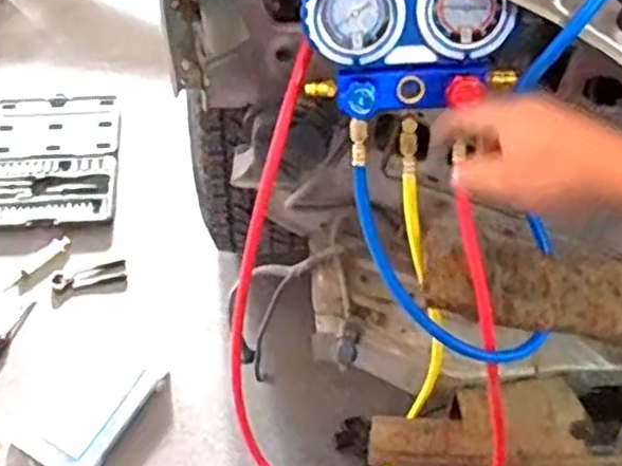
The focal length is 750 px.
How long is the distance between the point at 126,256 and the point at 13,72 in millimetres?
667

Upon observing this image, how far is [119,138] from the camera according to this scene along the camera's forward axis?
179.5 cm

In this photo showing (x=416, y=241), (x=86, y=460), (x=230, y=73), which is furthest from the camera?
(x=86, y=460)

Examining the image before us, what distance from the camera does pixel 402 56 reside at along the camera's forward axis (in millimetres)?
610

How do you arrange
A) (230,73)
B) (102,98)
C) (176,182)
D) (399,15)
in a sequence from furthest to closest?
(102,98) → (176,182) → (230,73) → (399,15)

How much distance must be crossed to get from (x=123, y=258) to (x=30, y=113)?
0.51 m

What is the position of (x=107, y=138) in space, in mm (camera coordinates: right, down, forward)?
(-494, -229, 1801)

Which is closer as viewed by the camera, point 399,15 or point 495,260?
point 399,15

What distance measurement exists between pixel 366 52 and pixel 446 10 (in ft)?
0.23

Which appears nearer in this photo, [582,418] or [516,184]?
[516,184]

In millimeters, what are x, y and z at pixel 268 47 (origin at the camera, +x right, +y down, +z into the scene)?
(-45, -194, 776)

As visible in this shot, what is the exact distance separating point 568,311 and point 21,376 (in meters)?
1.14

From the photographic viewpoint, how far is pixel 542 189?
1.515 feet

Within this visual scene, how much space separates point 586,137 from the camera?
0.45 metres

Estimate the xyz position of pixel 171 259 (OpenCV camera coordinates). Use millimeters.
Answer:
(-297, 56, 1591)

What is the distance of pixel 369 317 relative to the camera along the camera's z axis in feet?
3.18

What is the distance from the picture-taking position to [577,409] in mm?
950

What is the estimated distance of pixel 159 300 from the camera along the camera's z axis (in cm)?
155.2

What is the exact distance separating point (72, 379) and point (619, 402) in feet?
3.22

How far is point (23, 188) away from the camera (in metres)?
1.71

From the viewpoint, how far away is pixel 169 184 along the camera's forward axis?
168.7cm

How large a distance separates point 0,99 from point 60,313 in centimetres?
64.1

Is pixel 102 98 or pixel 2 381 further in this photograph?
pixel 102 98
